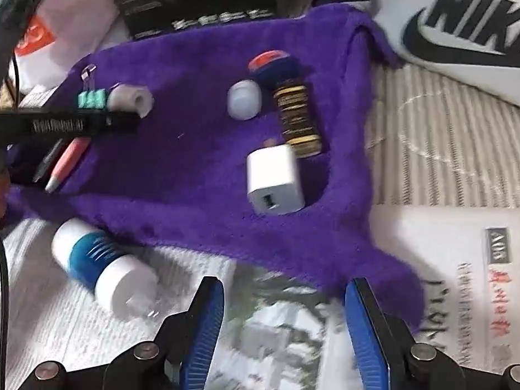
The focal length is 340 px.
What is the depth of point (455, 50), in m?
0.212
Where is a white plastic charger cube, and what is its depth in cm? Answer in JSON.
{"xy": [272, 168], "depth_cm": 18.5}
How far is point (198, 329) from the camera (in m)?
0.088
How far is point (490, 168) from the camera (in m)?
0.195
